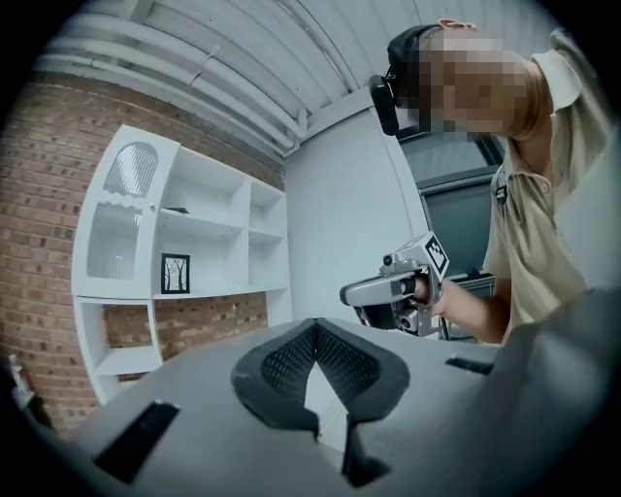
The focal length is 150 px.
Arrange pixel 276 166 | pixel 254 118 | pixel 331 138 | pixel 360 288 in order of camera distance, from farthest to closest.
pixel 276 166
pixel 331 138
pixel 254 118
pixel 360 288

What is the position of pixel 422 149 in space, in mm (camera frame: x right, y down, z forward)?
(1074, -964, 1078)

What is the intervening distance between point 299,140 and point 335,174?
21.28 inches

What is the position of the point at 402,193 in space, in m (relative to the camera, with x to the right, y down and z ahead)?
(0.602, -0.362, 0.869)

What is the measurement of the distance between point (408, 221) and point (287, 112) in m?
1.58

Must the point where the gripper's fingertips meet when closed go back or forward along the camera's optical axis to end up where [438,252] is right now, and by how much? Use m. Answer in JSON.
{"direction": "forward", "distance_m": 0.078}

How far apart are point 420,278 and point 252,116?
1410mm

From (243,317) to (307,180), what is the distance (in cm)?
131.9

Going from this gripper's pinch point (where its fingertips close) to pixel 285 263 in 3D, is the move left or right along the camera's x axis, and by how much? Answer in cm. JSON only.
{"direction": "left", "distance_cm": 18.0}

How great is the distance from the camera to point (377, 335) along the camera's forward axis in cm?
7.1

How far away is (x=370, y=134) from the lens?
3.353ft

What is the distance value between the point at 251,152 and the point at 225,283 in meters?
1.21

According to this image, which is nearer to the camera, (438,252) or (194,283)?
(438,252)

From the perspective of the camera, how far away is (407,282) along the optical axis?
0.17 meters

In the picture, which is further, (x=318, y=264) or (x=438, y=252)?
(x=318, y=264)

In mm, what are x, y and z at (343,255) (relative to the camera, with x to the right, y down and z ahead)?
(233, 63, 1078)

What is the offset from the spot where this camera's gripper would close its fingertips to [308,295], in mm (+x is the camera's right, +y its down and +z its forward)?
(-48, 363, 1118)

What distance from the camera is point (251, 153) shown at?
1.21 metres

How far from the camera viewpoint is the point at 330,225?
46.07 inches

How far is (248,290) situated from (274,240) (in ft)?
1.35

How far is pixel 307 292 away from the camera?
4.064ft

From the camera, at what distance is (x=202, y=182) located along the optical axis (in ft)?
2.37

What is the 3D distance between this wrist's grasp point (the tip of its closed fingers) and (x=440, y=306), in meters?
0.22

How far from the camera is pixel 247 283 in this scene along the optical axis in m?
0.68

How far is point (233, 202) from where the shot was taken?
0.84m

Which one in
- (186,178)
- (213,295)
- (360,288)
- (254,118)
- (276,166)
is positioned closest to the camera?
(360,288)

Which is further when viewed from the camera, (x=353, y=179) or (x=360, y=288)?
(x=353, y=179)
